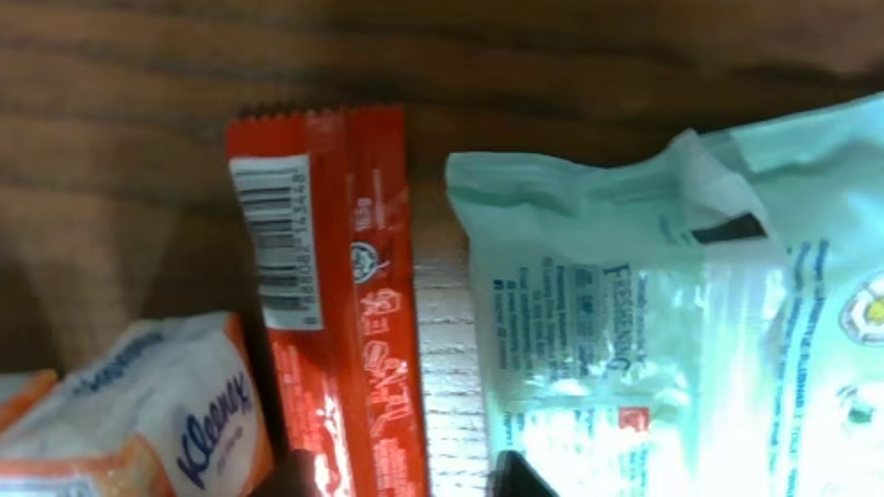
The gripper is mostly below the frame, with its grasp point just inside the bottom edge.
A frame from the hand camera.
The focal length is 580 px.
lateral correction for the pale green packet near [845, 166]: 7 cm to the right
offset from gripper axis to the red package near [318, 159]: 1 cm to the left; 5 cm up
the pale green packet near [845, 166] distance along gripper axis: 2 cm
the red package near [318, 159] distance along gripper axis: 3 cm
